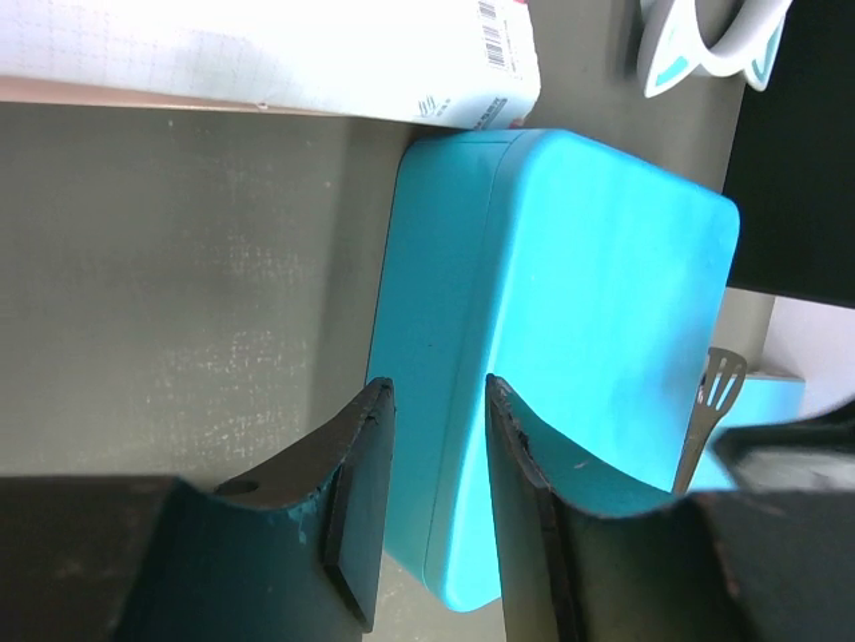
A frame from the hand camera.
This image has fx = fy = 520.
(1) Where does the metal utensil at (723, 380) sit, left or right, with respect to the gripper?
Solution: Right!
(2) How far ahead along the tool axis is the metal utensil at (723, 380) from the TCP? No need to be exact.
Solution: Around 18 centimeters to go.
